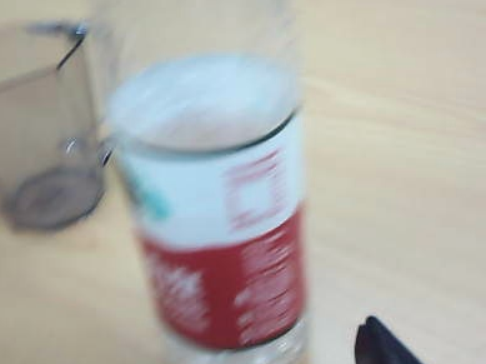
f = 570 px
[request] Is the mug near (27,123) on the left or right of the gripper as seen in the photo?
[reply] left
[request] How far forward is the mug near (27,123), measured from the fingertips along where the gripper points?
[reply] approximately 17.6cm
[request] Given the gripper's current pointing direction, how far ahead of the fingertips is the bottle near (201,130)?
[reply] approximately 7.4cm
